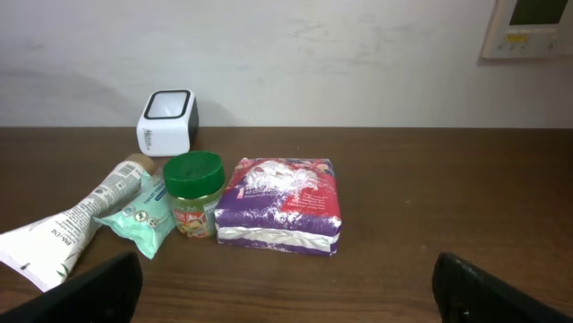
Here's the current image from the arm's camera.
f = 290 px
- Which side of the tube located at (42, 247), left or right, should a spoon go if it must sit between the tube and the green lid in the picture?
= right
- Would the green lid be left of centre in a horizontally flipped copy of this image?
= no
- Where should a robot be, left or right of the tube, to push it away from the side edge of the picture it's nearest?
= left
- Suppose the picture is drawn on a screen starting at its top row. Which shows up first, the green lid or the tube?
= the green lid
